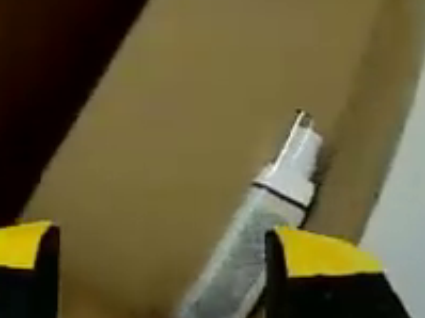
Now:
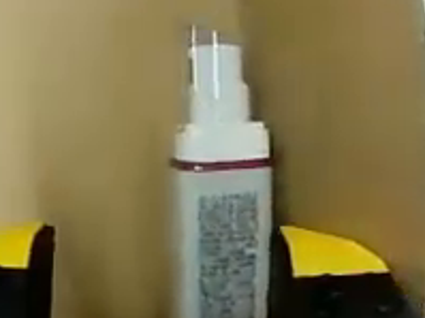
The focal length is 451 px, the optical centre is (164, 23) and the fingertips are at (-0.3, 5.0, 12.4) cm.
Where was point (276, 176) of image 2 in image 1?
[306, 219]
